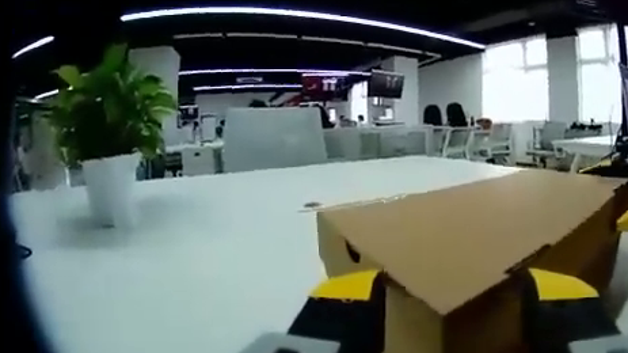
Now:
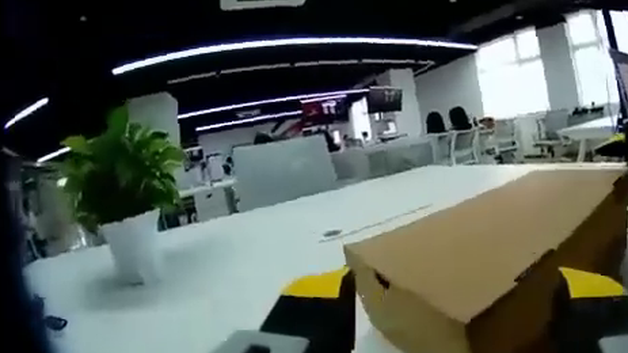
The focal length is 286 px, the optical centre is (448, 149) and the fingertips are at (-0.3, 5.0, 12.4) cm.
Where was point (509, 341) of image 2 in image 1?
[488, 342]
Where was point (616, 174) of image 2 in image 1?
[617, 182]
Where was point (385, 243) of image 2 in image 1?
[363, 216]
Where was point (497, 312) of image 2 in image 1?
[479, 307]
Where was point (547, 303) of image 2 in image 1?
[518, 305]
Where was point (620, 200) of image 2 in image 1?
[618, 209]
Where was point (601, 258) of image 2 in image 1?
[592, 270]
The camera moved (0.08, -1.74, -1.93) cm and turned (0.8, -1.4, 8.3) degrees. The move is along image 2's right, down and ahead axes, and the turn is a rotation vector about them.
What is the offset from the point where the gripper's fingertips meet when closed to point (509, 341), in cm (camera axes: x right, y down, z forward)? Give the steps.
Match in image 1: (488, 342)
Lens distortion: too large to triangulate
Depth by eye ≈ 13.6 cm
Right of the camera ≈ 3.5 cm
Down from the camera ≈ 11.1 cm
Offset = (right, down, depth) - fingertips = (3.5, 11.1, 13.6) - (-0.3, 5.0, 12.4) = (3.8, 6.1, 1.2) cm
Between the fingers? no
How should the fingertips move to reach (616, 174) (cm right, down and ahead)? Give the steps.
Match in image 1: (617, 182)
Lens distortion: too large to triangulate
Depth by eye ≈ 29.0 cm
Right of the camera ≈ 19.4 cm
Down from the camera ≈ 2.9 cm
Offset = (right, down, depth) - fingertips = (19.4, 2.9, 29.0) - (-0.3, 5.0, 12.4) = (19.7, -2.1, 16.6) cm
Between the fingers? no
